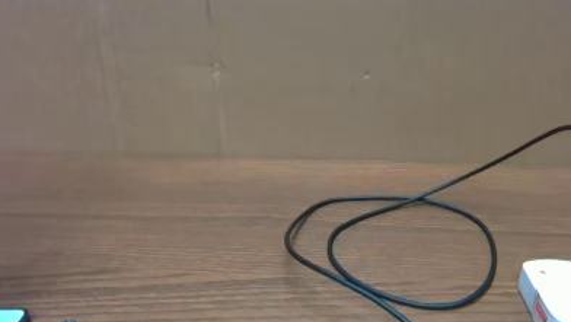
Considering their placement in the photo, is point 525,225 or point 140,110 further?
point 140,110

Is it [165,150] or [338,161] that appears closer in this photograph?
[338,161]

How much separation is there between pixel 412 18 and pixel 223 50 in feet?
0.777

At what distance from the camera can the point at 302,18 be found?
0.580 metres

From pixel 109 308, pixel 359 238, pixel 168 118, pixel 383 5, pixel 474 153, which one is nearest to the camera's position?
pixel 109 308

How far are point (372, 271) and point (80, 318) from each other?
9.40 inches

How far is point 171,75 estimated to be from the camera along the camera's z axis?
0.633 metres

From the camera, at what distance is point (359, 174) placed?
23.34 inches

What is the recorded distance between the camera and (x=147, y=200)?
555 millimetres

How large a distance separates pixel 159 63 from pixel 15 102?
0.217m

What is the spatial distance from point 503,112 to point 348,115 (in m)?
0.198

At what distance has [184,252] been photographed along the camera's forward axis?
1.490 feet

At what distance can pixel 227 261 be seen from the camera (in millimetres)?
438

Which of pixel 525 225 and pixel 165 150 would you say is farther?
pixel 165 150

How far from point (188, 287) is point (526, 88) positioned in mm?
461

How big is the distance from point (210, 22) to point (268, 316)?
0.381 meters

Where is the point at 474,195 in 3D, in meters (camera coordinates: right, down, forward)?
(0.220, 0.041, 0.531)

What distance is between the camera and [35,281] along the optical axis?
0.424 meters

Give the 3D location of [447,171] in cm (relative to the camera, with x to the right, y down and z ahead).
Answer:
(21.0, 1.3, 59.1)

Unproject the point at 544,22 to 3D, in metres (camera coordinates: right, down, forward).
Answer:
(0.306, -0.164, 0.536)

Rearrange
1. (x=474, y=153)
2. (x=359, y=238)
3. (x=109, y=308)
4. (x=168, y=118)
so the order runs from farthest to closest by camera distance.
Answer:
1. (x=168, y=118)
2. (x=474, y=153)
3. (x=359, y=238)
4. (x=109, y=308)

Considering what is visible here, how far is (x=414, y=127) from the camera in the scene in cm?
60.9

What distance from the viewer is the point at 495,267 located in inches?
15.95
